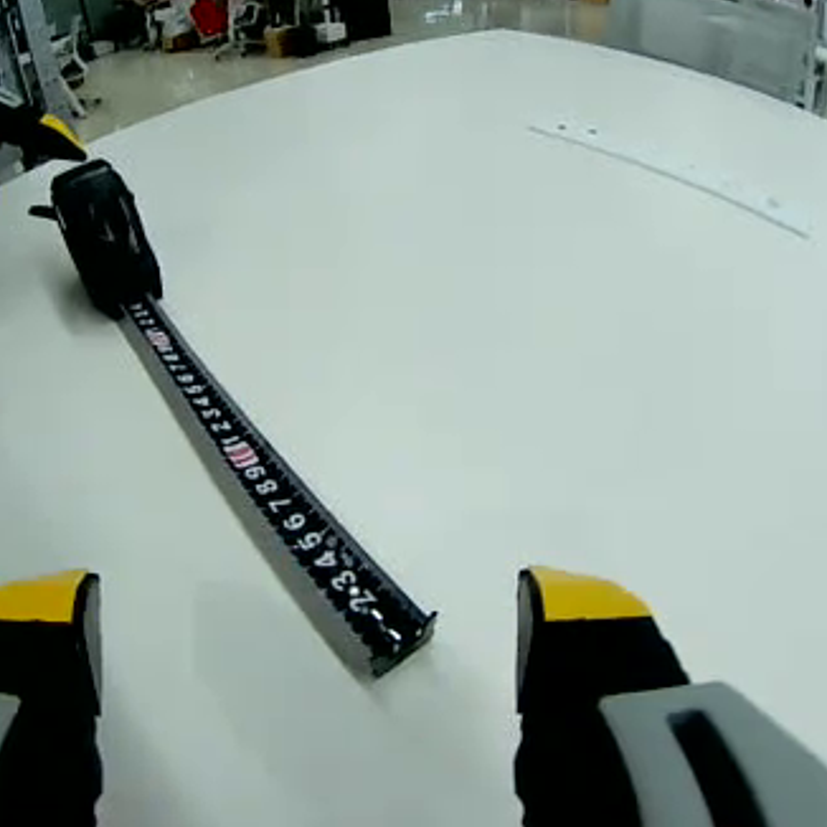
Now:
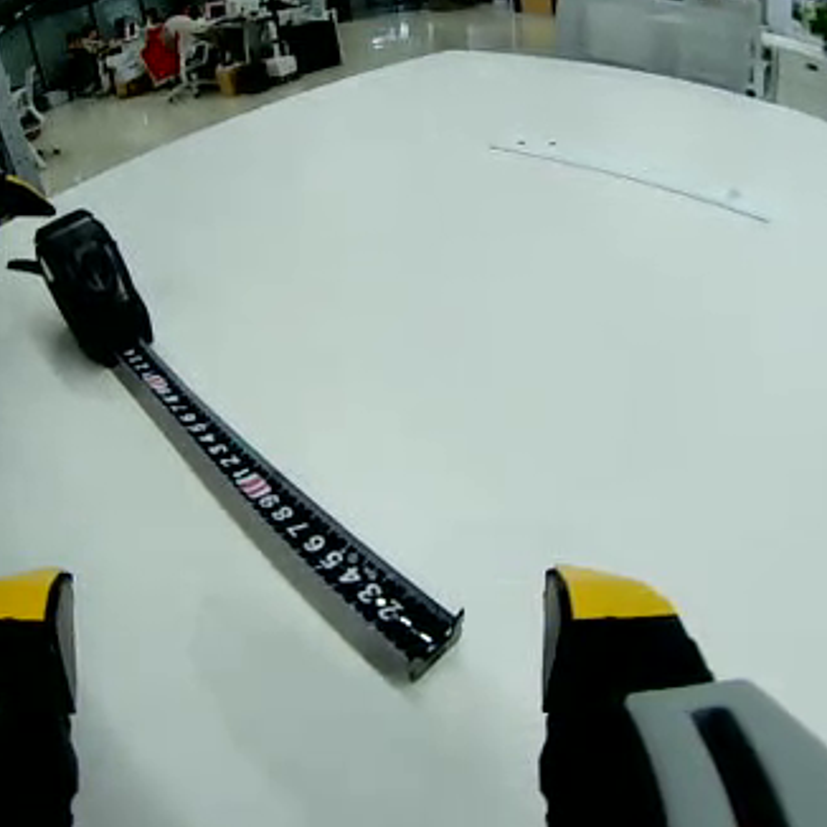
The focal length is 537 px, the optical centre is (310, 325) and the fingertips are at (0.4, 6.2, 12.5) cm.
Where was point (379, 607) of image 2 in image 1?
[351, 596]
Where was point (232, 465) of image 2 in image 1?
[222, 431]
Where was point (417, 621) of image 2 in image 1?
[388, 616]
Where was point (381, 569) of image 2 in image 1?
[359, 557]
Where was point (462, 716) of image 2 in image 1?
[437, 715]
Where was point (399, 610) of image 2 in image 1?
[371, 602]
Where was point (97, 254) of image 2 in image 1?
[110, 206]
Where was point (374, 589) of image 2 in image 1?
[348, 577]
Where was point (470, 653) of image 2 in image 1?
[441, 653]
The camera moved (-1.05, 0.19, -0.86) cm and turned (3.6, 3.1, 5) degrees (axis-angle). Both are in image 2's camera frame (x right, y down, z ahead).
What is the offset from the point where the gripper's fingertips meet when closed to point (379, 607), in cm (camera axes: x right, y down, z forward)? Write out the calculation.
Same point in image 1: (351, 596)
Lens distortion: large, but it mostly cancels out here
Without the rotation = (351, 596) rotated by (-3.6, -3.1, -5) degrees = (348, 635)
Shift in x = 348 - 379 = -31 px
Pixels from centre = 348 - 310 = 38 px
Depth = (focal length · move right - pixels from centre · move ahead) / shift = (537 · (-1.05) - 38 · (-0.86)) / (-31) = (-563.85 - (-32.68)) / (-31) = -531.17 / (-31) = 17.1 cm
Right of the camera ≈ 2.4 cm
Down from the camera ≈ 10.0 cm
Offset = (right, down, depth) - fingertips = (2.4, 10.0, 17.1) - (0.4, 6.2, 12.5) = (2.0, 3.8, 4.6) cm
If I closed now, would that point be between the fingertips? no
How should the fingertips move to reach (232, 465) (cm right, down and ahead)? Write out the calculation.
Same point in image 1: (222, 431)
Lens distortion: small
Without the rotation = (222, 431) rotated by (-3.6, -3.1, -5) degrees = (202, 477)
Shift in x = 202 - 232 = -30 px
Pixels from centre = 202 - 310 = -108 px
Depth = (focal length · move right - pixels from centre · move ahead) / shift = (537 · (-1.05) - (-108) · (-0.86)) / (-30) = (-563.85 - 92.88) / (-30) = -656.73 / (-30) = 21.9 cm
Right of the camera ≈ -3.3 cm
Down from the camera ≈ 5.9 cm
Offset = (right, down, depth) - fingertips = (-3.3, 5.9, 21.9) - (0.4, 6.2, 12.5) = (-3.7, -0.3, 9.4) cm
If I closed now, would that point be between the fingertips? no
